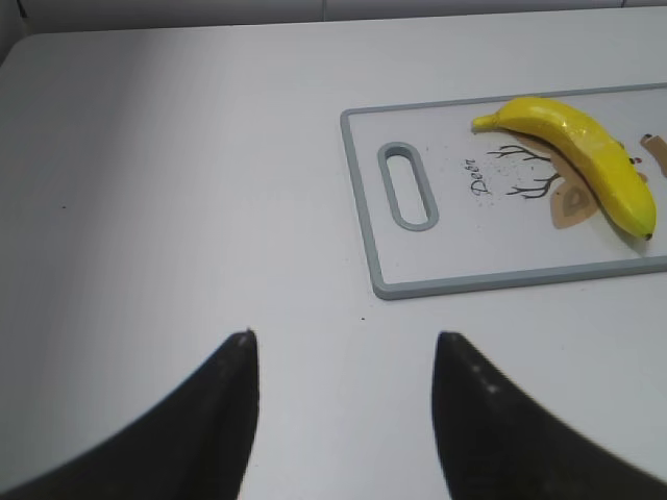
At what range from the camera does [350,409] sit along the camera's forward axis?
13.17 inches

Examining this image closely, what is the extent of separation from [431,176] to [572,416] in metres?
0.223

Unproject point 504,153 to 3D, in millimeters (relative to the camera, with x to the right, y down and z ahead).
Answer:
(157, -76, 479)

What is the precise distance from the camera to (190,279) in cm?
39.9

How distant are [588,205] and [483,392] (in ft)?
1.309

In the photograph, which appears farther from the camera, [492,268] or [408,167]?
[408,167]

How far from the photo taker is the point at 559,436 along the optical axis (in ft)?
0.252

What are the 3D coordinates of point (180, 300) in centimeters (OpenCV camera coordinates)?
(-11.8, 4.9, 38.7)

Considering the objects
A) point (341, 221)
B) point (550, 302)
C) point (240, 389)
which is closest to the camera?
point (240, 389)

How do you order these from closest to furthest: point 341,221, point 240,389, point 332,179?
point 240,389, point 341,221, point 332,179

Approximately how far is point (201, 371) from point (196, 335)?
286 mm

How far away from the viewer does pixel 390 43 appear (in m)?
0.610

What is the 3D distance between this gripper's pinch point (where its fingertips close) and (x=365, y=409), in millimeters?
230

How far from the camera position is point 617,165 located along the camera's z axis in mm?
426

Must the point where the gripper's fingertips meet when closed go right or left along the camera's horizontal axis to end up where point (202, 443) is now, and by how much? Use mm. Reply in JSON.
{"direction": "left", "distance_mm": 22}

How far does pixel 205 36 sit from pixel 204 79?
0.290ft

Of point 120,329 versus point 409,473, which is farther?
point 120,329

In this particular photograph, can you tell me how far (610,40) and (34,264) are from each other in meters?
0.649

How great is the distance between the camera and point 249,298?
38.8 cm

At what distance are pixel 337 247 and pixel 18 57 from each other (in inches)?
18.18

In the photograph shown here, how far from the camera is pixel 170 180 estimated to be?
467 mm

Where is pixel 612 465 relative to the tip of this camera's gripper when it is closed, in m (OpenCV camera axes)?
(0.035, -0.001, -0.050)

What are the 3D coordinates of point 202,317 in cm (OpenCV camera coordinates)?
(-9.9, 6.1, 37.8)

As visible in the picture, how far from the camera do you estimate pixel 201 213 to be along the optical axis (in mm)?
442

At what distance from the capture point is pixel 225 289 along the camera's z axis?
393 millimetres

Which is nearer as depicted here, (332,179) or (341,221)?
(341,221)

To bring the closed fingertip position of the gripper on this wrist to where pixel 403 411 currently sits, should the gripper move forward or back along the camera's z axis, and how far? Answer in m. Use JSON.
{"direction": "forward", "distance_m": 0.213}
